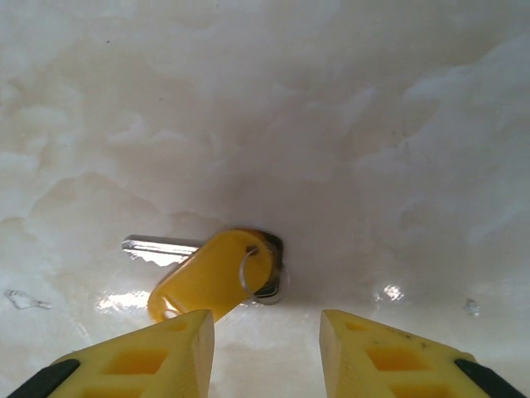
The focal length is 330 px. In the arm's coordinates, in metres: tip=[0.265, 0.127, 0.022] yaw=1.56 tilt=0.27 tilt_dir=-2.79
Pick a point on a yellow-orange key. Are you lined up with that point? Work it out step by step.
Yellow-orange key: at (207, 283)
Going straight down, the gripper lands at: (271, 301)
Error right in the image ≈ -0.020 m
Error up in the image ≈ 0.008 m
Image right, in the arm's axes = (cos(yaw), sin(yaw)) = (cos(1.56), sin(1.56)) = (0.011, 1.000)
Image up, in the arm's axes = (-sin(yaw), cos(yaw)) = (-1.000, 0.011)
Move = error right × image right + error up × image up = -0.020 × (0.011, 1.000) + 0.008 × (-1.000, 0.011) = (-0.008, -0.020) m
New position = tip + move = (0.265, 0.127) + (-0.008, -0.020) = (0.257, 0.107) m
Length of the move = √((-0.008)² + (-0.020)²) = 0.022 m
Lined up (within 0.02 m)? 0.022 ≥ 0.02, so no
